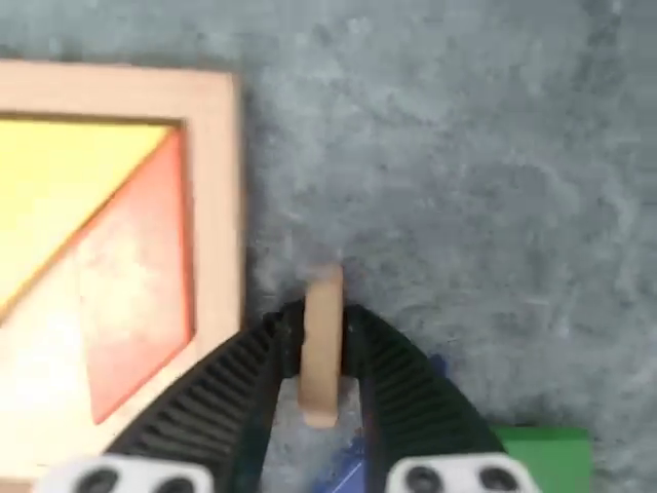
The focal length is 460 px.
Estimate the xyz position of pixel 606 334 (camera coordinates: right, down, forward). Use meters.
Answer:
(0.071, 0.023, 0.117)

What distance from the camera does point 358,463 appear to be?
11.9 cm

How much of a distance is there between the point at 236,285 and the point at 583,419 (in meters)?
0.097

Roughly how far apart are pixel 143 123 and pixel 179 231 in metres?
0.023

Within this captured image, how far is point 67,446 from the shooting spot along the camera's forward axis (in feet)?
0.405

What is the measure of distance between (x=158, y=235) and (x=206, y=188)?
16 millimetres

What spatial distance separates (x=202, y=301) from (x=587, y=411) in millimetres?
103

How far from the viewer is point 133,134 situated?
0.095 m

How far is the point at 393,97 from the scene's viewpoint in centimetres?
10.2

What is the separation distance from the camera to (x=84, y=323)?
0.109 meters

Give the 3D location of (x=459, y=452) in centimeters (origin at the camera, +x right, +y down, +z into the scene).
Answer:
(2.3, 3.5, 7.8)

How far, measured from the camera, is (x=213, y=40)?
3.92 inches

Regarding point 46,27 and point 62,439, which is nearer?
point 46,27

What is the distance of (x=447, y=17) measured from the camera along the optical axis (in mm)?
98

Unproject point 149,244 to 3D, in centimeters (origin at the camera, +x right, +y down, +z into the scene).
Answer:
(-3.9, 0.1, 10.4)

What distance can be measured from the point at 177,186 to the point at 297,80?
0.034 meters

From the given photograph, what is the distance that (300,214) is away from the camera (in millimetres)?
109

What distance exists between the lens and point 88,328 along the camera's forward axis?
109mm

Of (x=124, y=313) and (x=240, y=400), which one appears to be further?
(x=124, y=313)

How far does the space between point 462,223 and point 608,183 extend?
34mm
